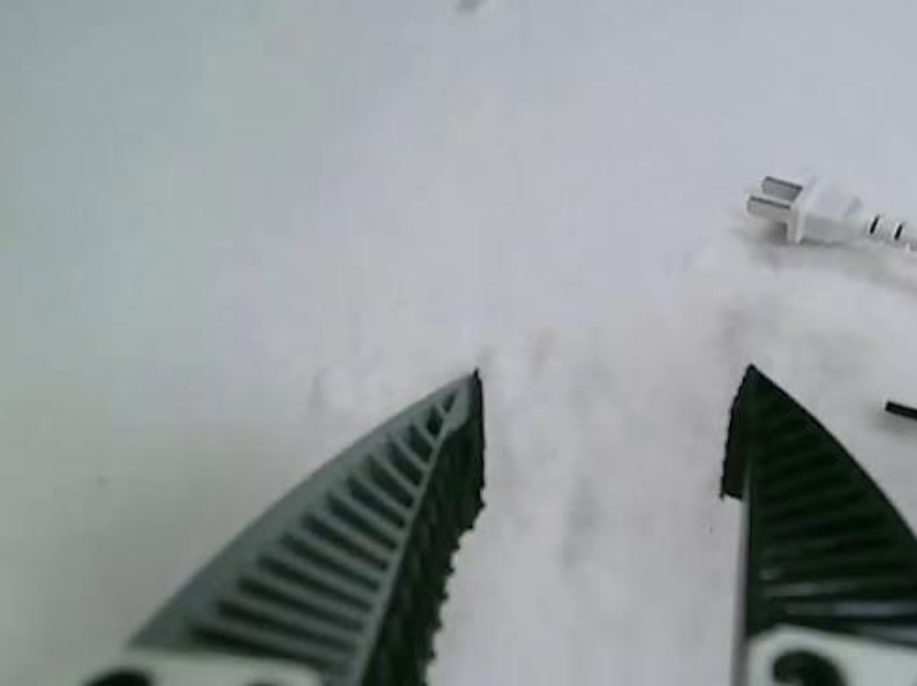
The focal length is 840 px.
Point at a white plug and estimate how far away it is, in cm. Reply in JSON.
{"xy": [818, 212], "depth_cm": 26.0}
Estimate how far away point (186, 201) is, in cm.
31.6
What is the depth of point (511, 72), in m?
0.341
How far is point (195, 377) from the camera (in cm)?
26.6
